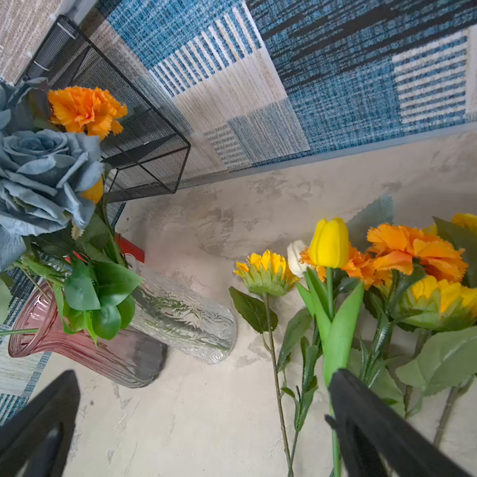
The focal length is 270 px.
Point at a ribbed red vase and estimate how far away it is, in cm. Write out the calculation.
Position in the image: (128, 358)
Edge pixels: (19, 315), (151, 382)
Size in the image = sqrt((151 - 19)**2 + (382 - 315)**2) = 148 px
Real size ~ 22.4 cm
Distance from the camera = focal length * real size / size in the image = 270 * 22.4 / 148 = 40.9 cm
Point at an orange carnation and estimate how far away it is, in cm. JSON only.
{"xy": [401, 244], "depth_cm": 23.3}
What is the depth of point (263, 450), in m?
0.313
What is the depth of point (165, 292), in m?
0.332
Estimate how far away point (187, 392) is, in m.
0.411
